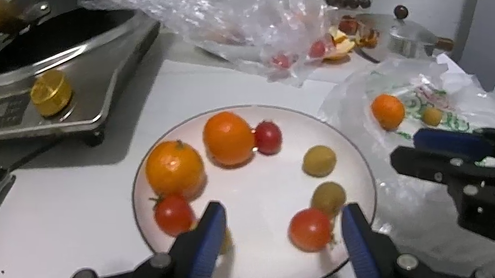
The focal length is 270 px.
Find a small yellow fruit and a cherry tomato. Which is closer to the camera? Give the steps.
Small yellow fruit: at (329, 197), depth ≈ 18.5 cm
Cherry tomato: at (269, 137), depth ≈ 23.5 cm
Comparison: 18.5 < 23.5
Closer: small yellow fruit
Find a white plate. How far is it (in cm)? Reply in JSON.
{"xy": [270, 183], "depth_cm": 22.1}
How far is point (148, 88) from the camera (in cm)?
34.2
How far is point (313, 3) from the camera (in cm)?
38.4
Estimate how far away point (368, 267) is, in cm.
8.1
